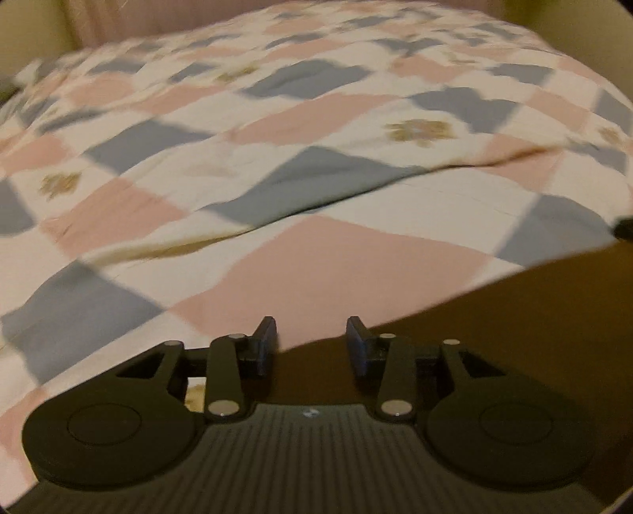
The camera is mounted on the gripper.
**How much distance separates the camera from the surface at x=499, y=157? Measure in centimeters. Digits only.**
28.0

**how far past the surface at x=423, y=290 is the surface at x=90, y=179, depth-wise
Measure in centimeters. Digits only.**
12.0

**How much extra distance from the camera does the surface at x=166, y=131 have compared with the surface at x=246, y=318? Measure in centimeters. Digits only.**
16.4

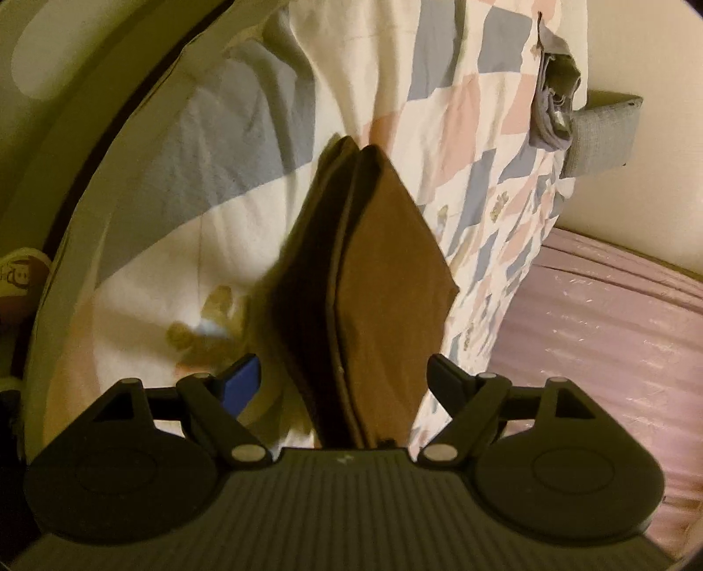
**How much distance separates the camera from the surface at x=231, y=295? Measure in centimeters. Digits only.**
15.5

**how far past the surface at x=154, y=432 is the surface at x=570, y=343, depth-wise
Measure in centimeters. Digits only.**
157.4

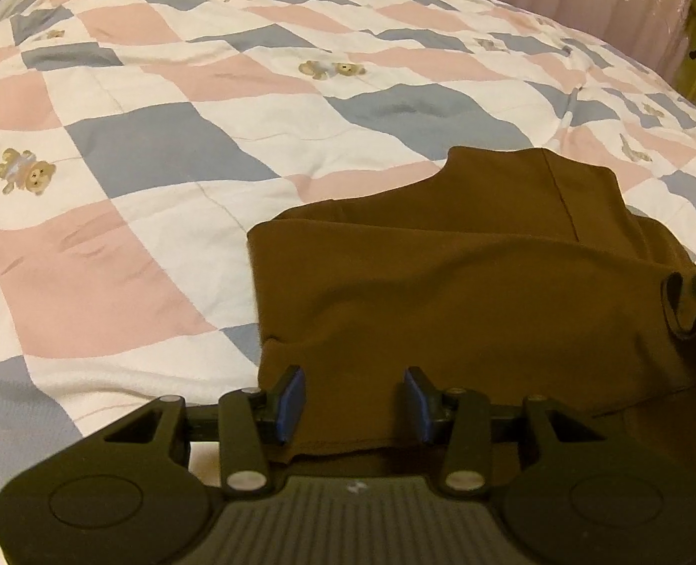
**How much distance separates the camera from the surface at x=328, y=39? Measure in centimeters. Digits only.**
44.2

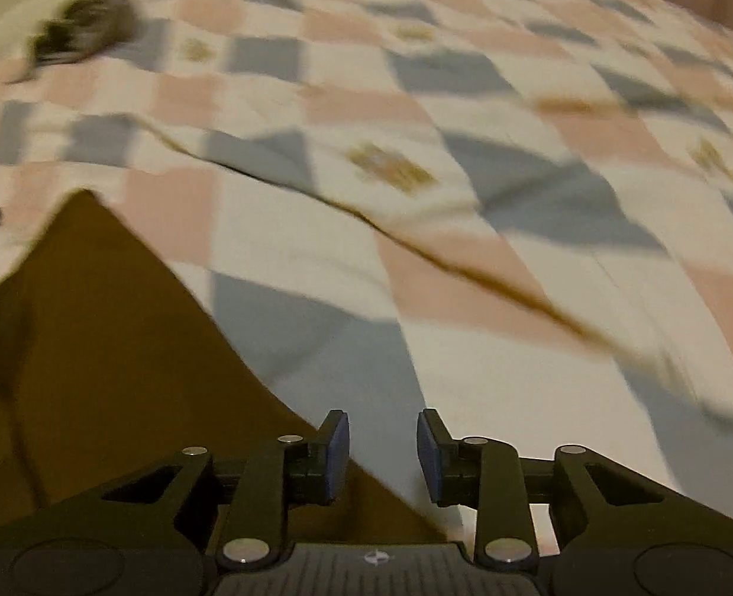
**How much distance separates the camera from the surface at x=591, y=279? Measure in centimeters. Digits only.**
28.7

